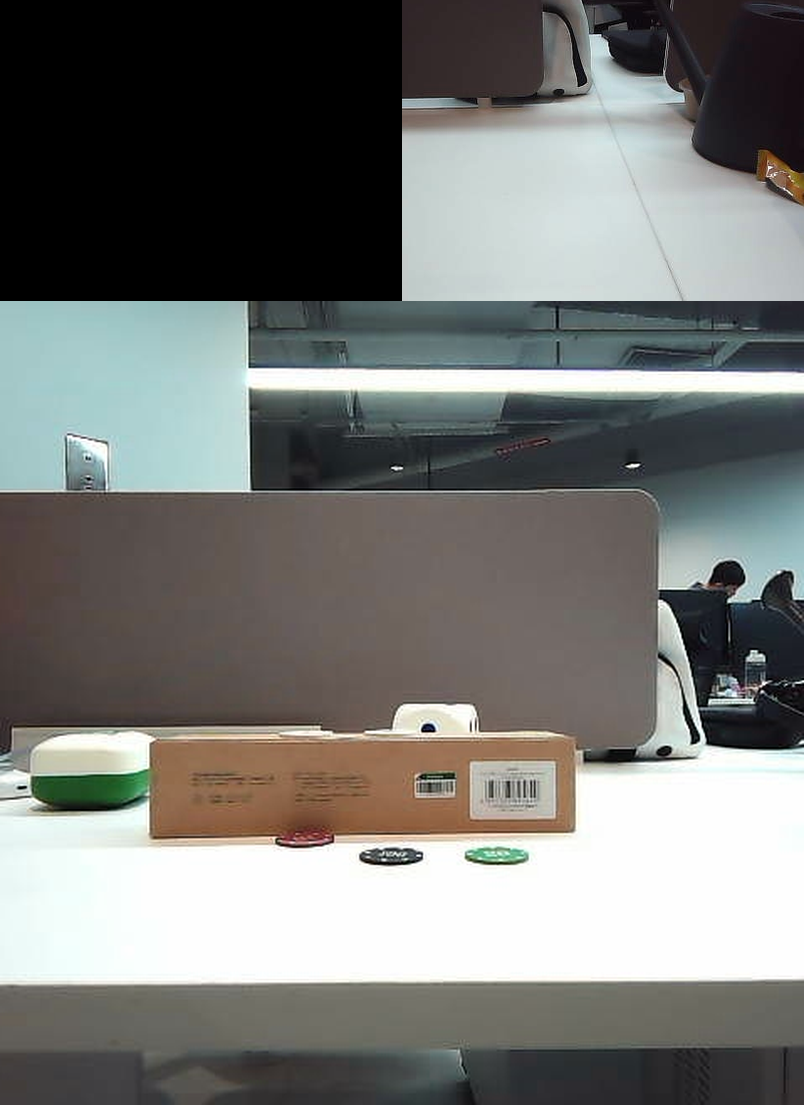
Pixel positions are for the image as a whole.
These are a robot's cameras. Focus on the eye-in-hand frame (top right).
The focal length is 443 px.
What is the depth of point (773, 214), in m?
0.442
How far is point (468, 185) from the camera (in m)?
0.508
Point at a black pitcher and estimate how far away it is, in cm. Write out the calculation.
Pixel: (764, 85)
Edge pixels: (722, 164), (759, 3)
Span in the image = sqrt((759 - 722)^2 + (164 - 3)^2) = 165 px
True span ≈ 18.3 cm
Distance = focal length * true span / span in the image = 443 * 18.3 / 165 = 49.1 cm
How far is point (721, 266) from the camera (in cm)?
37.0
